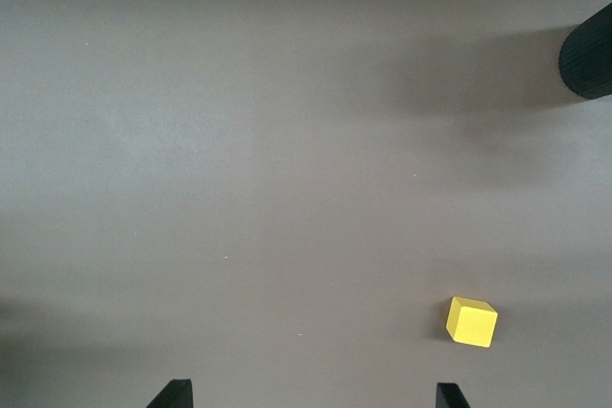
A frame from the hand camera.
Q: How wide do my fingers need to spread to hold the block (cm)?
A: 6.2
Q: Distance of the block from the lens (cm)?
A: 53.5
